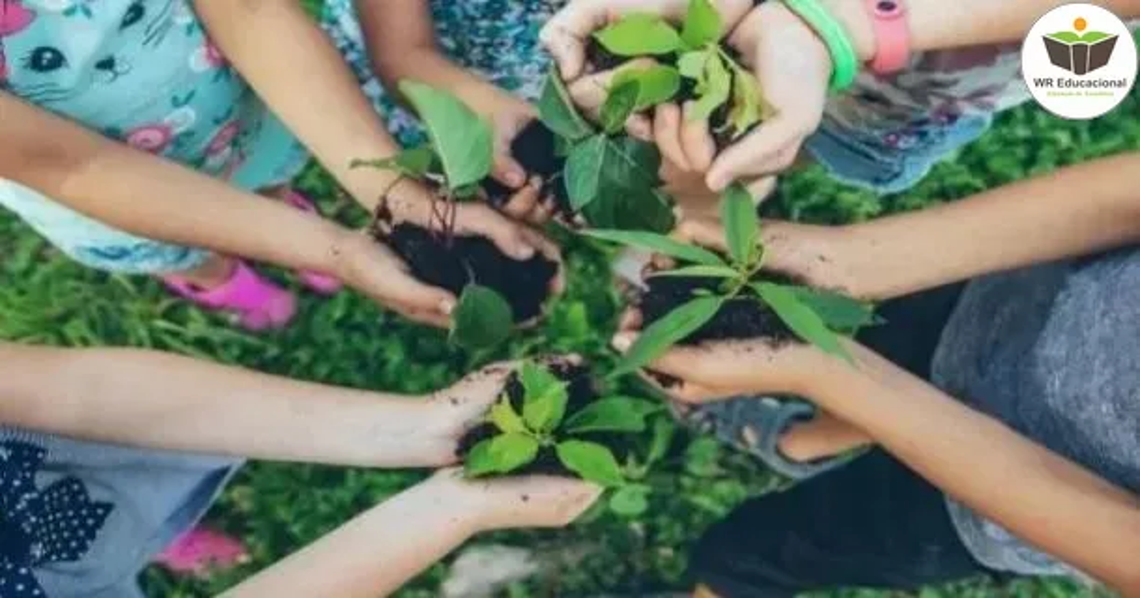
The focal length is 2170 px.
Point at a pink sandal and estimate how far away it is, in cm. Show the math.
Position in the image: (242, 298)
Edge pixels: (163, 281), (296, 311)
Size in the image = √((296 - 163)² + (311 - 281)²) = 136 px
Physical size ≈ 10.9 cm
Depth = focal length × physical size / size in the image = 2170 × 10.9 / 136 = 173.9 cm
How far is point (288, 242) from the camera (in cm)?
154.1
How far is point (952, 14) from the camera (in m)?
1.465
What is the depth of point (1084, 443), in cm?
146.6
